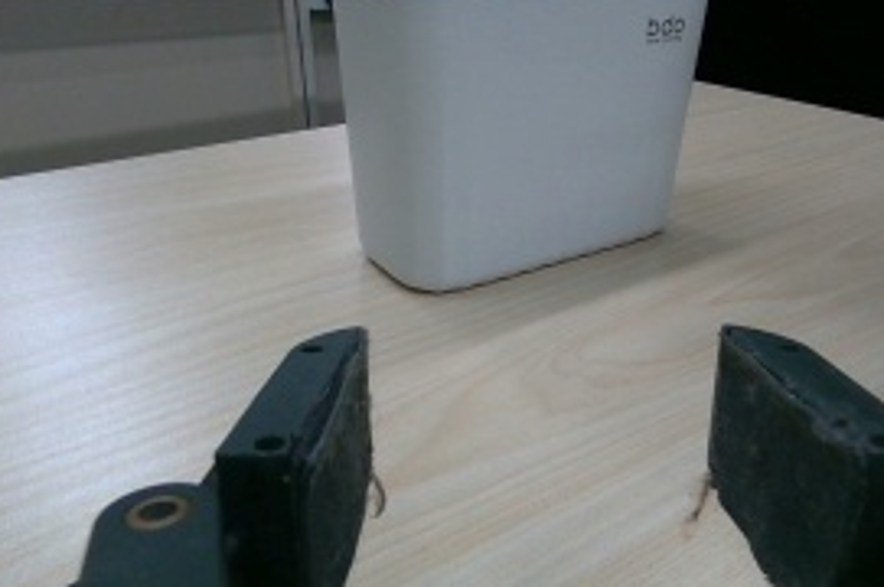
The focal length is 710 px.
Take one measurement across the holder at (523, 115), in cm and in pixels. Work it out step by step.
True size ≈ 13.9 cm
Edge pixels: (352, 137), (686, 102)
Apparent size = √((686 − 352)² + (137 − 102)²) = 336 px
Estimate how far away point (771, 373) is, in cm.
8.7
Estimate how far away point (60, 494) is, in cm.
18.3
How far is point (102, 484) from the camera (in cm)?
18.6
